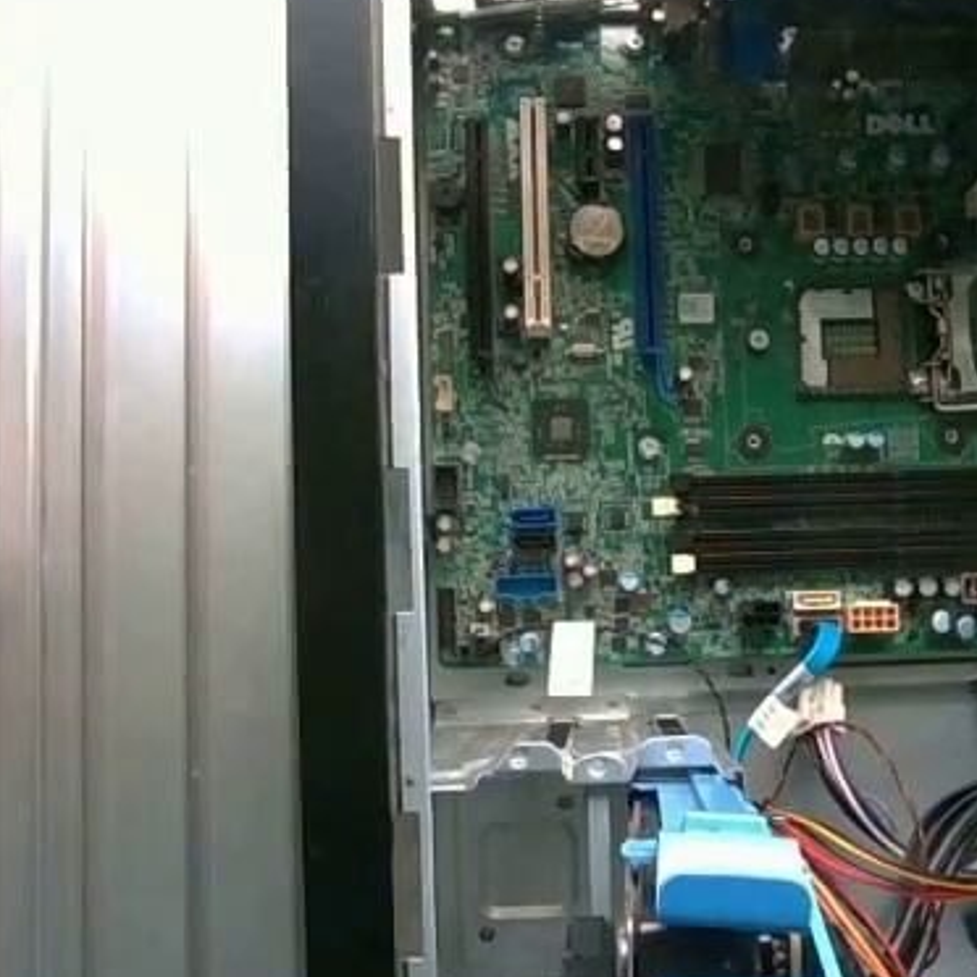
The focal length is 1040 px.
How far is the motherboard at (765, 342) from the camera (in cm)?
39.3
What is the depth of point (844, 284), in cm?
39.3
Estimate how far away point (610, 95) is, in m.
0.39
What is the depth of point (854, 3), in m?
0.35
